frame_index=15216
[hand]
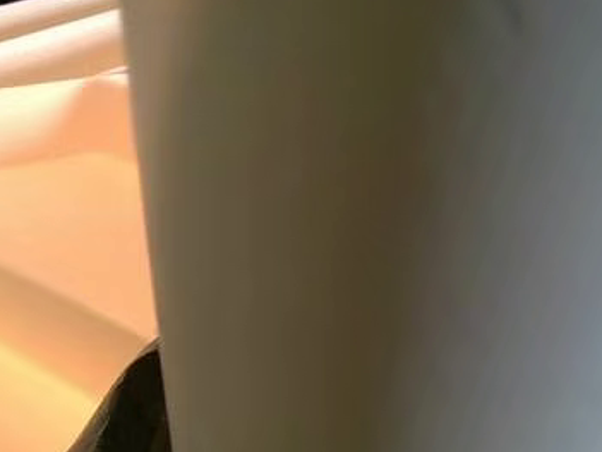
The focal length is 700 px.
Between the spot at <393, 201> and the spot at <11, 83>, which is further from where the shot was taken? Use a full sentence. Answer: Of the pair the spot at <11, 83> and the spot at <393, 201>, the one farther out is the spot at <11, 83>.
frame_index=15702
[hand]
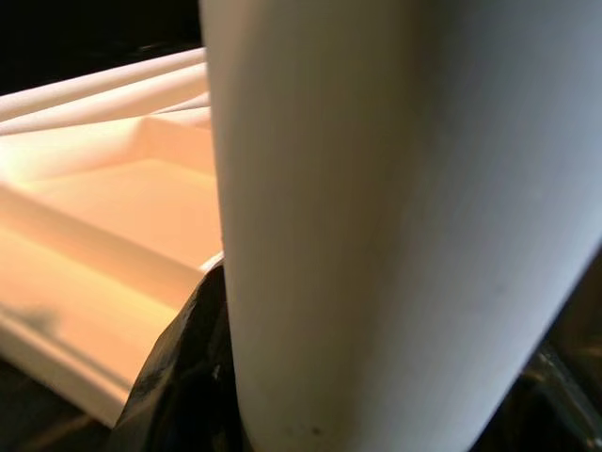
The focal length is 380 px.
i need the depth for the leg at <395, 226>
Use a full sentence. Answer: From the lens, the leg at <395, 226> is about 4.7 cm away.
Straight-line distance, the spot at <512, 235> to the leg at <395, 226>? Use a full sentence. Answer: Measured point to point, the spot at <512, 235> and the leg at <395, 226> are 1.4 cm apart.
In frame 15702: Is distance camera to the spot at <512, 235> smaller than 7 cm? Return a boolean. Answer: true
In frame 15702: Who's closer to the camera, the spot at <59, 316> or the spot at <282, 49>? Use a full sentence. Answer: Depth-wise, of the spot at <59, 316> and the spot at <282, 49>, the nearer is the spot at <282, 49>.
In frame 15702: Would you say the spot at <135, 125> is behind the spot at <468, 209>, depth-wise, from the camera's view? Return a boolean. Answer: true
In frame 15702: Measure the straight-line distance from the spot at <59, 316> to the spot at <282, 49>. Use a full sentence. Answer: distance from the spot at <59, 316> to the spot at <282, 49> is roughly 14.7 cm
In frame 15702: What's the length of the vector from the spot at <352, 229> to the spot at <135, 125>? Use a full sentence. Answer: In the real scene, the spot at <352, 229> and the spot at <135, 125> are separated by 24.8 cm, point to point.
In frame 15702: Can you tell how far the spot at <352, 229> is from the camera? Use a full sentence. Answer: Seen from the camera, the spot at <352, 229> lies at a depth of 4.8 cm.
